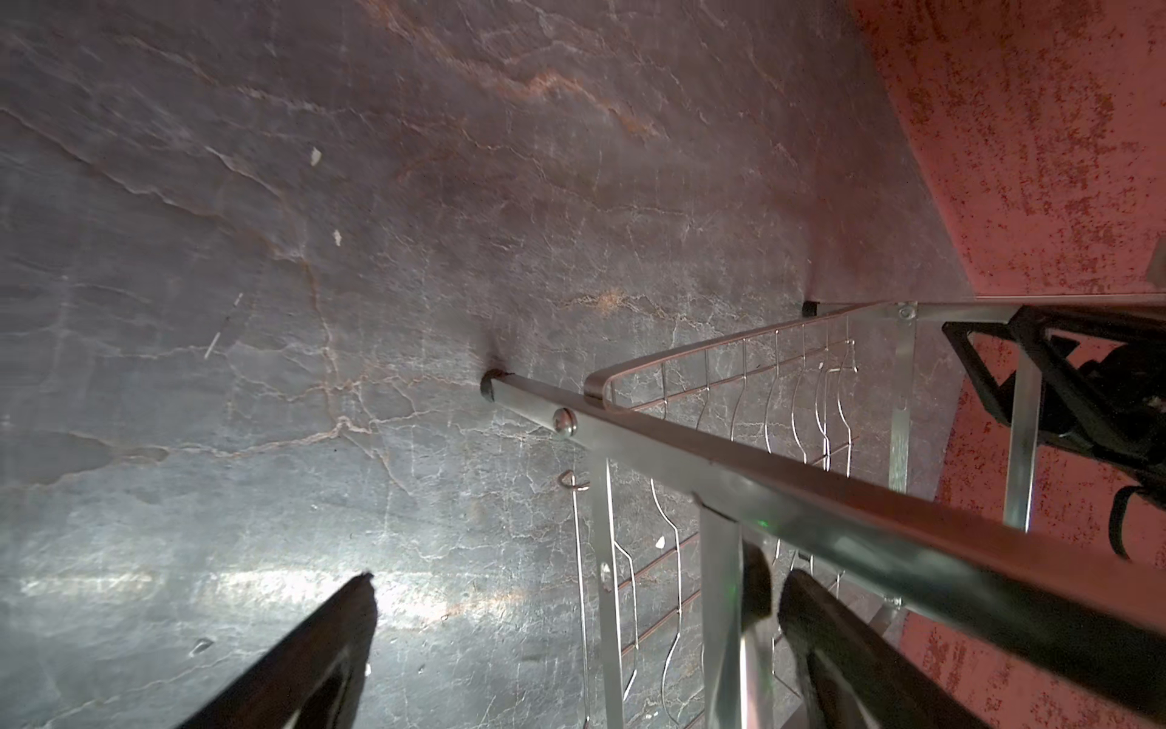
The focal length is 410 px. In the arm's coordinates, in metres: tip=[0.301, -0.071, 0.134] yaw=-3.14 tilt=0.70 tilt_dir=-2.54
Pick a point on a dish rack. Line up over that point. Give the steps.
Dish rack: at (738, 451)
Going straight down, the gripper lands at: (430, 451)
Gap right in the picture: about 0.038 m
Gap up in the picture: about 0.029 m
Picture right, in the arm's axes = (cos(yaw), sin(yaw)) = (cos(-3.14), sin(-3.14)) = (-1.000, -0.002)
Picture up, in the arm's axes = (-sin(yaw), cos(yaw)) = (0.002, -1.000)
Move = gap right * picture right + gap up * picture up = 0.038 * (-1.000, -0.002) + 0.029 * (0.002, -1.000) = (-0.038, -0.029) m
Goal = tip + move = (0.301, -0.071) + (-0.038, -0.029) = (0.263, -0.100) m
Length of the move = sqrt((-0.038)^2 + (-0.029)^2) = 0.048 m
Lined up already (within 0.02 m)? 0.048 >= 0.02, so no
